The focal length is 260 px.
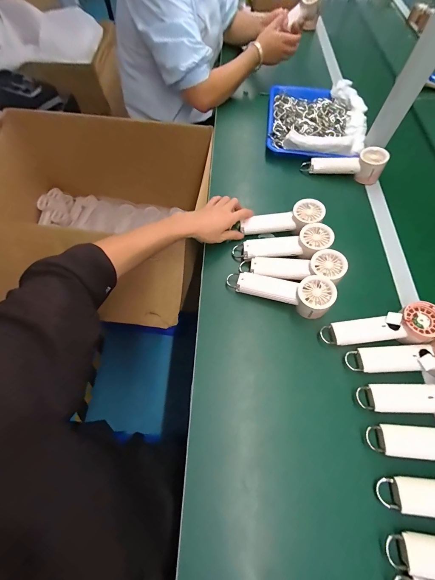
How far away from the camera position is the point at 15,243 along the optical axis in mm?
979

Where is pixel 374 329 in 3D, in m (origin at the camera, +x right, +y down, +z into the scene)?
(0.274, 0.069, 0.449)

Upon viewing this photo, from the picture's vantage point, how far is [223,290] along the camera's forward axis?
0.520 m

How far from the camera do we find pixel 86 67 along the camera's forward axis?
1.424m

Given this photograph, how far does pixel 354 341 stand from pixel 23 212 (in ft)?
3.652

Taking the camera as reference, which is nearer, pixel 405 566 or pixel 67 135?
pixel 405 566

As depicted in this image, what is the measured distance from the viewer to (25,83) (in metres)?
1.157

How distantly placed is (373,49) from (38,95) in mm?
1654

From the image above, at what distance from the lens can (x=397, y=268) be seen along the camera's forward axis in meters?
0.543

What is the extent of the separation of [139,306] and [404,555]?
59.4 cm

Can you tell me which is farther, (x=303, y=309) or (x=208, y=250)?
(x=208, y=250)

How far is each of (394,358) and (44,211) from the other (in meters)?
1.209

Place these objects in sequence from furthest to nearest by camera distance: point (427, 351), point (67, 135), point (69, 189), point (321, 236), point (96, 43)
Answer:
1. point (96, 43)
2. point (69, 189)
3. point (67, 135)
4. point (321, 236)
5. point (427, 351)

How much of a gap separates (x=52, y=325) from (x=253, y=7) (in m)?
1.763

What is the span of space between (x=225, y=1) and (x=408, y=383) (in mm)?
1328

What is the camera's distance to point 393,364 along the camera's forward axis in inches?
16.88

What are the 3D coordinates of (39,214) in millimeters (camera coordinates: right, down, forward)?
(-692, -293, 999)

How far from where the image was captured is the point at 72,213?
3.500 ft

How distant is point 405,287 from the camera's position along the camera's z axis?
1.705 ft

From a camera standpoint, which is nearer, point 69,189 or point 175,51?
point 175,51

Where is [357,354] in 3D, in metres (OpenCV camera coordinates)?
(0.242, 0.112, 0.444)

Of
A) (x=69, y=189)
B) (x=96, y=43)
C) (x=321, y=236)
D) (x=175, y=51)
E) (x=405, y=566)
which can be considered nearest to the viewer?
(x=405, y=566)

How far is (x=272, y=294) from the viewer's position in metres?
0.496
